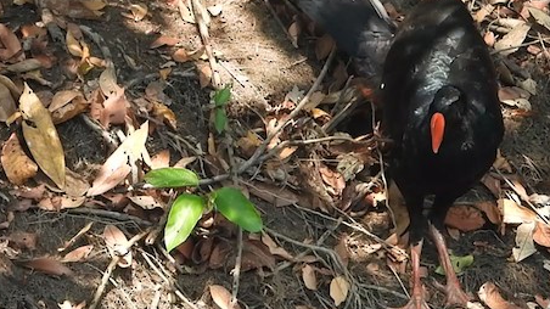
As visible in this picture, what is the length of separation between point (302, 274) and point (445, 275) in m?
0.70

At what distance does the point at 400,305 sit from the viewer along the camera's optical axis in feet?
14.0

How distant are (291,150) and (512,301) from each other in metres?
1.20

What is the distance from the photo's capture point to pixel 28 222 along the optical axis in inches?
152

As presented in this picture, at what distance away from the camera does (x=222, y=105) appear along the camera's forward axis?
14.5 ft

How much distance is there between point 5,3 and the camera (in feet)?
14.8

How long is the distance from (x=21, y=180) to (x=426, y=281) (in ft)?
5.90

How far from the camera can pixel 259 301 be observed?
4047 mm

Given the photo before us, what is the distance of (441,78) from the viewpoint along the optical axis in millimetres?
4623

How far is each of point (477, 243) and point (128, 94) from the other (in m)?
1.74

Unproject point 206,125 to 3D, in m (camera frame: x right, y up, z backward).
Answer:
(-0.31, 0.13, -4.50)

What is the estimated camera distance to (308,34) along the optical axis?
17.0 ft

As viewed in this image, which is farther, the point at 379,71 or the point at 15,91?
the point at 379,71

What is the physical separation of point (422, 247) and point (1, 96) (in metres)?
1.97

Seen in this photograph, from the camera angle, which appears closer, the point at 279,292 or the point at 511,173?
the point at 279,292

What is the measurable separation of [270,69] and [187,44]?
415mm

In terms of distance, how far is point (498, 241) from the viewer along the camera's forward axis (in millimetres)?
4664

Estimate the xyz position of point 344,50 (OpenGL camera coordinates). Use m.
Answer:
(0.35, 0.52, -5.00)

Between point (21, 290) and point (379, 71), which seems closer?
point (21, 290)

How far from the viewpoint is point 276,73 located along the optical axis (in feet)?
16.1

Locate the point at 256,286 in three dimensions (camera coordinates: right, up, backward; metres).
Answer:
(-0.08, -0.54, -4.09)
